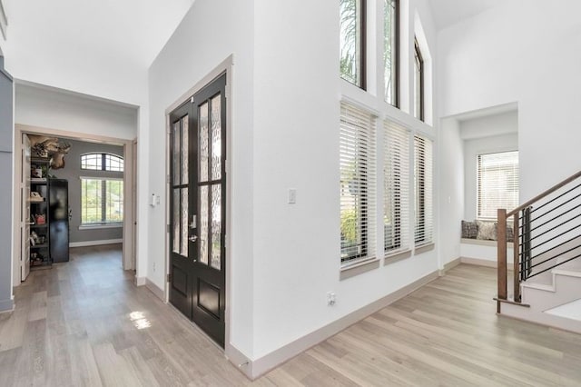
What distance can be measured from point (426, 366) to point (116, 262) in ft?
19.1

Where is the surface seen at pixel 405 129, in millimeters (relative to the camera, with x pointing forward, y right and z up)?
(3955, 1654, 922)

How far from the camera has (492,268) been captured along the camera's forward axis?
17.4 feet

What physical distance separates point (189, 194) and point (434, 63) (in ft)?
15.8

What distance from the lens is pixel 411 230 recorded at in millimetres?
3955

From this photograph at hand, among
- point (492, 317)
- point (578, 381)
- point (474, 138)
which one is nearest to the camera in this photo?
point (578, 381)

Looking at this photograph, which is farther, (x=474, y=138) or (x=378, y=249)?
(x=474, y=138)

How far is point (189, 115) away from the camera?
3.09 meters

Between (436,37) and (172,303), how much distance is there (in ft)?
20.3

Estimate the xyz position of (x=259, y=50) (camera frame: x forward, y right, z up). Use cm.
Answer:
(205, -23, 107)

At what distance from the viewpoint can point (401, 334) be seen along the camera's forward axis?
269 cm

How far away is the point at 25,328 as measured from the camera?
2766mm

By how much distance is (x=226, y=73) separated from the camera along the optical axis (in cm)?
235

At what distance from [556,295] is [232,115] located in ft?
12.2

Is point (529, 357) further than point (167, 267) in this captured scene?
No

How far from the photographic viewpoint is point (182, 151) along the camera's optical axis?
3.30 metres

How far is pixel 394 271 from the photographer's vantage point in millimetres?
3592

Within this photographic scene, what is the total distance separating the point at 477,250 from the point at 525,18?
405 cm

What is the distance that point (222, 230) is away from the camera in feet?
7.86

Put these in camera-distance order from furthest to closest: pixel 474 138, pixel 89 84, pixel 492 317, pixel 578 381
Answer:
pixel 474 138 → pixel 89 84 → pixel 492 317 → pixel 578 381

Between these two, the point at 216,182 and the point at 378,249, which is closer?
the point at 216,182

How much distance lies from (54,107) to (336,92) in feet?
15.1

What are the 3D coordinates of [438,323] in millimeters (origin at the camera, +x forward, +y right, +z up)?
(2928, 1573, -1389)
